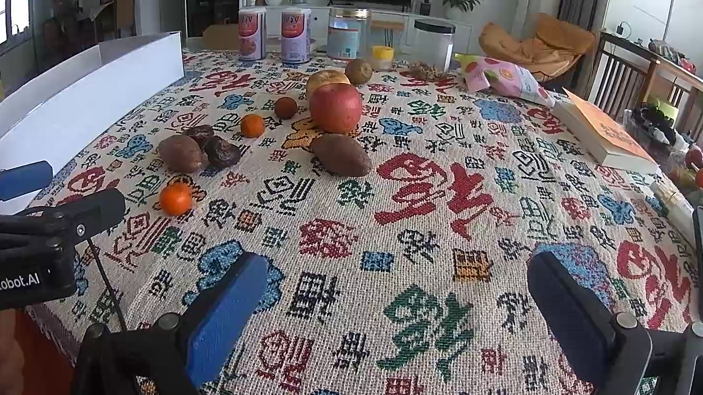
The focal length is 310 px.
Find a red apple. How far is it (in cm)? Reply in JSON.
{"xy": [336, 104], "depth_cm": 35.5}
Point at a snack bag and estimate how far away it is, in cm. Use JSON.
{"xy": [484, 72], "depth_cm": 56.1}
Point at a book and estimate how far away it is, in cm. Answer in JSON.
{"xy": [606, 140], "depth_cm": 41.4}
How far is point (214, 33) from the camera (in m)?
2.527
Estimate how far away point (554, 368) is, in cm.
15.6
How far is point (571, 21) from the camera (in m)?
2.148
